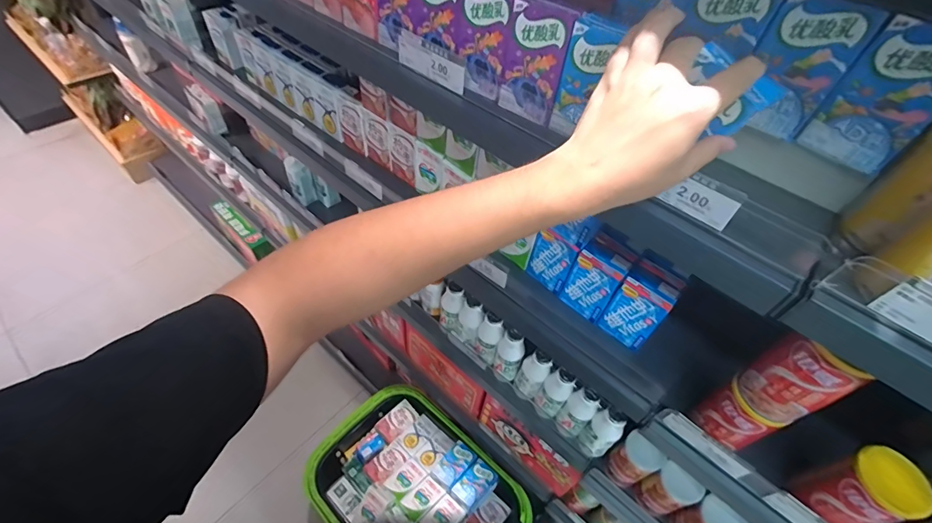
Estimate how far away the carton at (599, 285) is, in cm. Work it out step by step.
Edges: (612, 249), (573, 309)
True size ≈ 10.2 cm
Size in pixels = sqrt((612 - 573)^2 + (309 - 249)^2) = 72 px
Focal length ≈ 420 px
Depth = focal length * true size / size in pixels = 420 * 10.2 / 72 = 59.5 cm
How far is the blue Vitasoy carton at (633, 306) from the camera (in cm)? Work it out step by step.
Edges: (660, 277), (617, 340)
True size ≈ 10.4 cm
Size in pixels = sqrt((660 - 617)^2 + (340 - 277)^2) = 76 px
Depth = focal length * true size / size in pixels = 420 * 10.4 / 76 = 57.5 cm
